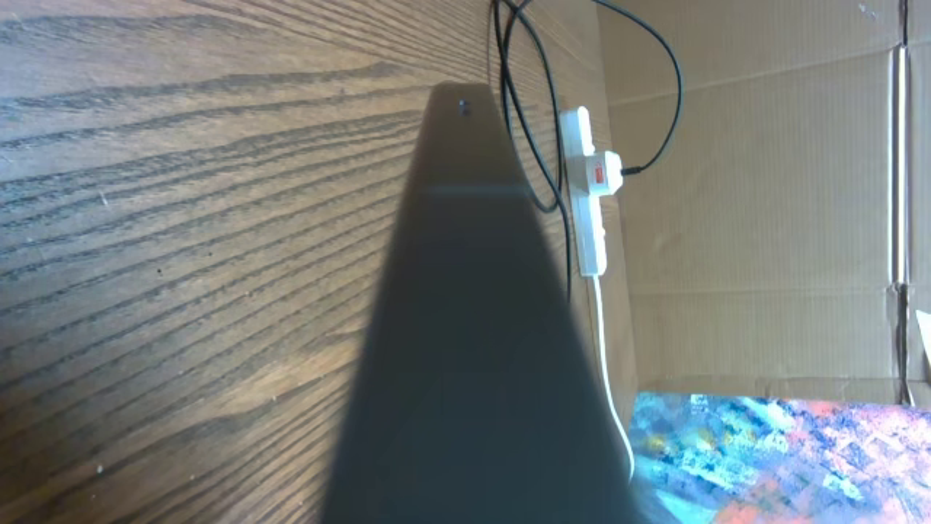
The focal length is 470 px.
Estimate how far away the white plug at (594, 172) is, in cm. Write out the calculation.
Real size ≈ 19.3 cm
Opposite edges: (586, 107), (606, 260)
Size in the image = √((606 − 586)² + (260 − 107)²) = 154 px
Distance = focal length × real size / size in the image = 470 × 19.3 / 154 = 58.9 cm
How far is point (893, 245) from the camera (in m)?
0.776
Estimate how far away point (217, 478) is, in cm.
7.9
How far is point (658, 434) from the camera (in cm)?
105.7
